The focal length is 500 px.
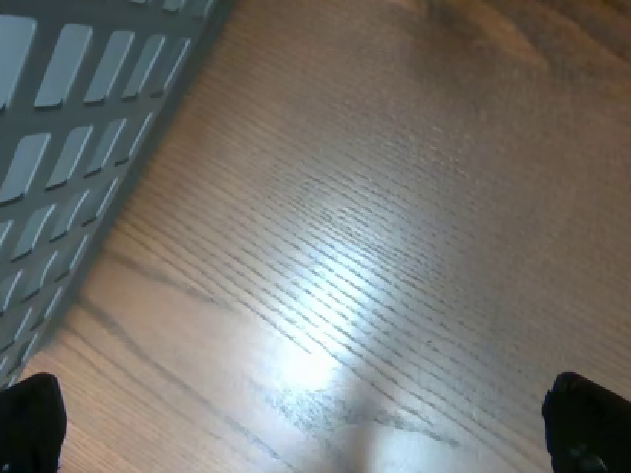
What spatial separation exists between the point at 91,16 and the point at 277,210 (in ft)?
0.464

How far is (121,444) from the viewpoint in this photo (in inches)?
13.12

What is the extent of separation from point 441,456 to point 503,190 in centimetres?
14.7

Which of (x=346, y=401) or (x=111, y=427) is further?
(x=111, y=427)

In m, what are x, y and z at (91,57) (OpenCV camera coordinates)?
(-0.069, -0.055, 0.148)

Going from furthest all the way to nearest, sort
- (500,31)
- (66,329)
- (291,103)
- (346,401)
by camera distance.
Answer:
(66,329), (346,401), (291,103), (500,31)

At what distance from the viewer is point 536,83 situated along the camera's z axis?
8.45 inches

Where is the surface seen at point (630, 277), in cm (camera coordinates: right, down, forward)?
(14.0, 1.8, 22.4)

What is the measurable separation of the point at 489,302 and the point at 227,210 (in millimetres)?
142

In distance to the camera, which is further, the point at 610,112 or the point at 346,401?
the point at 346,401

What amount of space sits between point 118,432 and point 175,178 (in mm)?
183

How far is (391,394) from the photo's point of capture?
270 mm

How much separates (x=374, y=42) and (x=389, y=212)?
0.262ft

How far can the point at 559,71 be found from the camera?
0.693 ft

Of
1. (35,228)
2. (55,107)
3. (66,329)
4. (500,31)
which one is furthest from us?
(66,329)

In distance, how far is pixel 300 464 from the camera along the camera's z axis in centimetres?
29.7

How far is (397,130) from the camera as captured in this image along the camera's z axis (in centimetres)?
23.5

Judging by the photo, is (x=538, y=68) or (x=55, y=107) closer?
(x=55, y=107)

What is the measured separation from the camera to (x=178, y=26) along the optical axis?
19.3cm

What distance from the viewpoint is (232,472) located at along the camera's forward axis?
1.028 ft

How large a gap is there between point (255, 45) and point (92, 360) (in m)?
0.225

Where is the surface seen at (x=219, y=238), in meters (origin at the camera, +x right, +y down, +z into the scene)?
(-0.053, 0.001, 0.274)

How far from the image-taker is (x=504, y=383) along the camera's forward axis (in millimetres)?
252
